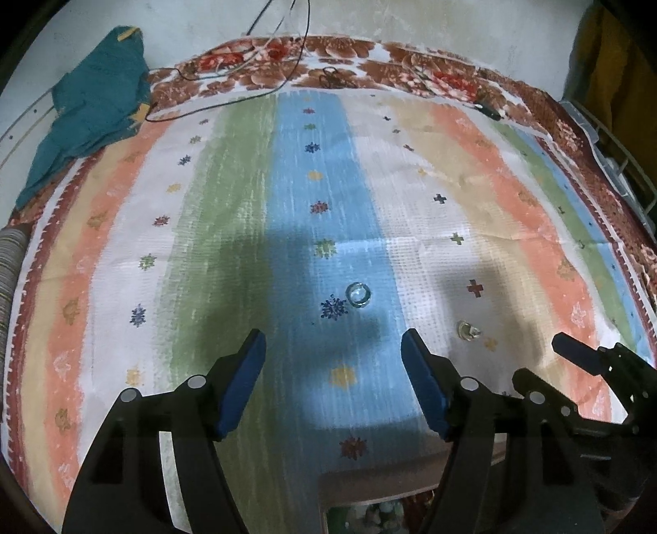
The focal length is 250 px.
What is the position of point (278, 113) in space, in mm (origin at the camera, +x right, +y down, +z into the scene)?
(-94, -271, 368)

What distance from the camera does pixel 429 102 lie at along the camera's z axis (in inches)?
17.86

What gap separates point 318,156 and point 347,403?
288mm

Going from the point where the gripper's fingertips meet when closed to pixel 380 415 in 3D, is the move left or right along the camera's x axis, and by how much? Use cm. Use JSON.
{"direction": "right", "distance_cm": 3.6}

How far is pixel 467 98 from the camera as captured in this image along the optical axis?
504 millimetres

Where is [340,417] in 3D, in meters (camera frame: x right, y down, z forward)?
(0.006, 0.109, 0.166)

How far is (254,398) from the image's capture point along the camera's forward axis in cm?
16.6

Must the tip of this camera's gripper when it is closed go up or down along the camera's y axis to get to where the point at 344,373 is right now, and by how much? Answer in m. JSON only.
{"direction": "down", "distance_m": 0.044}

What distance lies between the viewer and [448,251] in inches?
9.54

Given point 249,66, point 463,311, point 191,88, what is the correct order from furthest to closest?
point 249,66
point 191,88
point 463,311

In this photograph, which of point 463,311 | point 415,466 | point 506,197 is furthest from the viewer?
point 506,197

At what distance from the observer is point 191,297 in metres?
0.201

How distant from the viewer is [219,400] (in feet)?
0.226

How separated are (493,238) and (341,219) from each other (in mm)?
183

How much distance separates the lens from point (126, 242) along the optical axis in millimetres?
221

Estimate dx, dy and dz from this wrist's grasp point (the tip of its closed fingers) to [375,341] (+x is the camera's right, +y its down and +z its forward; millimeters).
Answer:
(35, 22, 67)

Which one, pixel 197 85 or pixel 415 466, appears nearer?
pixel 415 466

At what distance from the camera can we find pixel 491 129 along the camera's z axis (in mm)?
435

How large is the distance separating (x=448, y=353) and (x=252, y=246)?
0.670 feet

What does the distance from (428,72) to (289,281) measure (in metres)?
0.717

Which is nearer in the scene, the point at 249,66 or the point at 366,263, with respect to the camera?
the point at 366,263

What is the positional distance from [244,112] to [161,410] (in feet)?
1.527

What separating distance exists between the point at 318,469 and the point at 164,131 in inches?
21.71

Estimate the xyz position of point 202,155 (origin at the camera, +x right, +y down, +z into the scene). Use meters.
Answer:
(-0.190, -0.168, 0.303)

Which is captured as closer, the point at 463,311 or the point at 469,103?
the point at 463,311

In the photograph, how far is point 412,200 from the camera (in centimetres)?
27.5

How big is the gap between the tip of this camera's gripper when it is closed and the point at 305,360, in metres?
0.070
